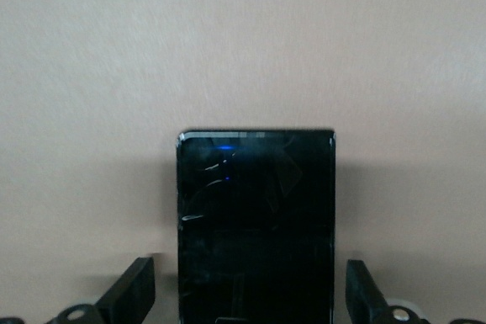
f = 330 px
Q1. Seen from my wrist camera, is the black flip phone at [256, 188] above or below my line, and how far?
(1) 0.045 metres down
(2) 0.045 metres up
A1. (2)

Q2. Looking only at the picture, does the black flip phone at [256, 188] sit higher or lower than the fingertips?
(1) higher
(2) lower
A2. (1)

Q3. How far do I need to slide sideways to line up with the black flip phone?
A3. 0.004 metres right.

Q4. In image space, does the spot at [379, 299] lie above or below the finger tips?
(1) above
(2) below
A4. (2)

